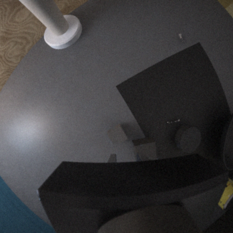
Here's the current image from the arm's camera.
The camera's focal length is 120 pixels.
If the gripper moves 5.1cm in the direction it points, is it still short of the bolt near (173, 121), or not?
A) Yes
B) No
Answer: A)
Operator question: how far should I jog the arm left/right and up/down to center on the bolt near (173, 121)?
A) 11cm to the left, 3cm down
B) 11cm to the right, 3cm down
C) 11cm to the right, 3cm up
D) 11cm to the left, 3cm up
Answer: C)
